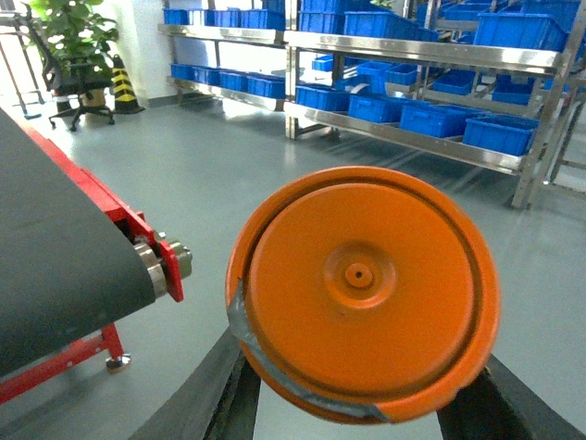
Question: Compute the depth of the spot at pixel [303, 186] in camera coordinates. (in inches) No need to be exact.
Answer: Around 3 in

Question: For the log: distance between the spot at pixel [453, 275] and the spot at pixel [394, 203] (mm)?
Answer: Around 17 mm

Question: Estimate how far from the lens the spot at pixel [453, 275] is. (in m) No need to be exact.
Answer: Around 0.07 m

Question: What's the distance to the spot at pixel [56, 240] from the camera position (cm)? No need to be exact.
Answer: Around 52 cm

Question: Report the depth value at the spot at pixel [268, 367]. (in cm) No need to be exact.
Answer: Around 6 cm

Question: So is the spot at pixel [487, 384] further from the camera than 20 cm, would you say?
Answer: No

